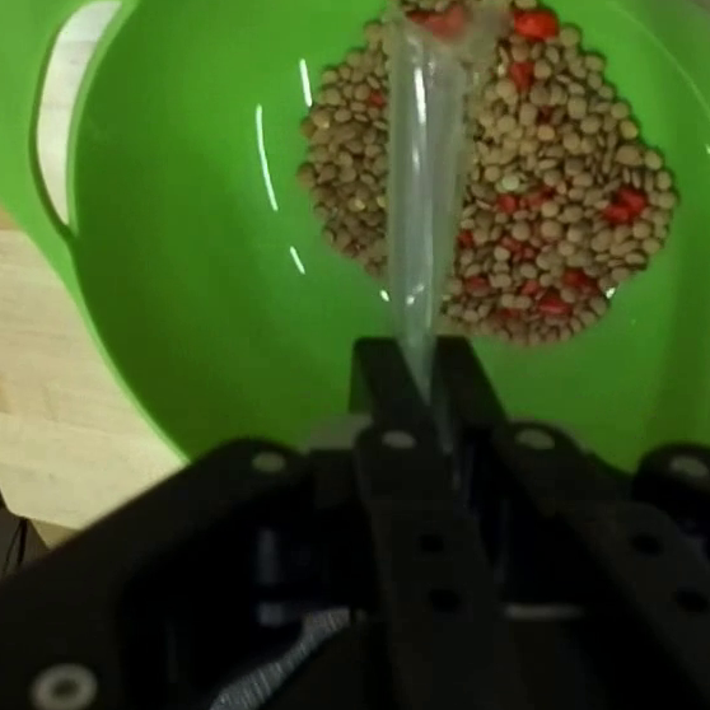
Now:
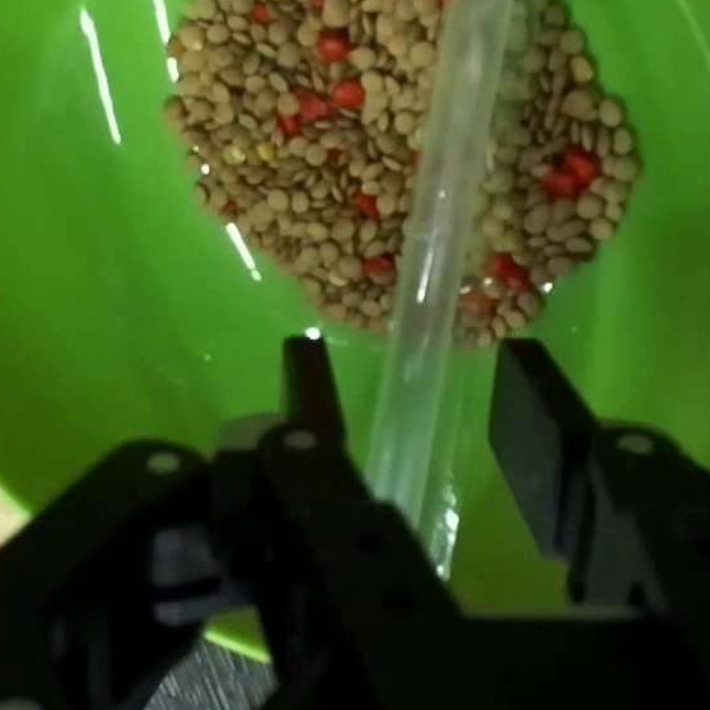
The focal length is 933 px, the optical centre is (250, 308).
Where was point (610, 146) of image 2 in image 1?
[654, 184]
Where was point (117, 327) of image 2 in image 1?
[272, 347]
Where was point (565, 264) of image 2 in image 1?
[625, 273]
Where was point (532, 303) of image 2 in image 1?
[601, 304]
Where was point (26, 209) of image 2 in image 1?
[202, 261]
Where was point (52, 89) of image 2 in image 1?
[218, 167]
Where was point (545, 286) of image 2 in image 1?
[609, 291]
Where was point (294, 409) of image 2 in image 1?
on the gripper
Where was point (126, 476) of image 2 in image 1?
on the gripper
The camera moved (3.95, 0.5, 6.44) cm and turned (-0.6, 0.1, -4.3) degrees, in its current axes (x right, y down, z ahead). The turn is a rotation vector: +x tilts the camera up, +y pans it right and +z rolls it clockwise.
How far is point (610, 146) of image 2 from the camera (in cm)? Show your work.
Same point in image 1: (654, 184)
Lens distortion: small
With the camera's turn undone = (654, 184) rotated by (0.6, -0.1, 4.3) degrees = (661, 205)
Disparity in y = 205 - 146 = 59 px
Pixels from centre = 205 - 308 = -103 px
Depth = (focal length · move down - pixels from centre · move ahead) / disparity = (933 · 0.5 - (-103) · 6.44) / 59 = (466.5 - (-663.32)) / 59 = 1129.82 / 59 = 19.1 cm
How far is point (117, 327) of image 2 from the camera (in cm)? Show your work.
Same point in image 1: (272, 347)
Lens distortion: small
With the camera's turn undone = (272, 347) rotated by (0.6, -0.1, 4.3) degrees = (268, 339)
Disparity in x = 268 - 117 = 151 px
Pixels from centre = 268 - 250 = 18 px
Depth = (focal length · move right - pixels from centre · move ahead) / disparity = (933 · 3.95 - 18 · 6.44) / 151 = (3685.35 - 115.92) / 151 = 3569.43 / 151 = 23.6 cm
